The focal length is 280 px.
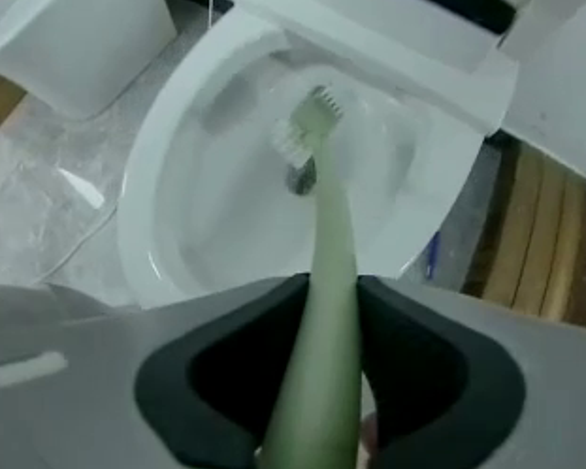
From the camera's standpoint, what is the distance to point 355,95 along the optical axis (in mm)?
432

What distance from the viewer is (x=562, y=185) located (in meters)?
0.586

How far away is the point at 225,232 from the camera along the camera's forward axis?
0.434m

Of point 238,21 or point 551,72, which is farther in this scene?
point 551,72

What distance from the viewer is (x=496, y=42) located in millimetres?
216

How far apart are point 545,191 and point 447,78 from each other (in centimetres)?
58.3

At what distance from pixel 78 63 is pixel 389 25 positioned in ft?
2.596

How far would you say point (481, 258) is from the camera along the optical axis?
0.639 m

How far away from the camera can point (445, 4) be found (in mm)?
209

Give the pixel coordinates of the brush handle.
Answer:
(313, 404)

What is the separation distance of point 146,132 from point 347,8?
0.976 ft

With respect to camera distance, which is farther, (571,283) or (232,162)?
(571,283)

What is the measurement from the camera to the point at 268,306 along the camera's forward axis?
0.308 ft

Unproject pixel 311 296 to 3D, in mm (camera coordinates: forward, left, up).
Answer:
(112, -7, -24)

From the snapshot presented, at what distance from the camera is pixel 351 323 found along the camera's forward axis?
108mm

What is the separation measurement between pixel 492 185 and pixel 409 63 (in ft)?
1.976

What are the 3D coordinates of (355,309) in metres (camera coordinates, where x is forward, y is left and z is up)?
(0.110, -0.023, -0.029)
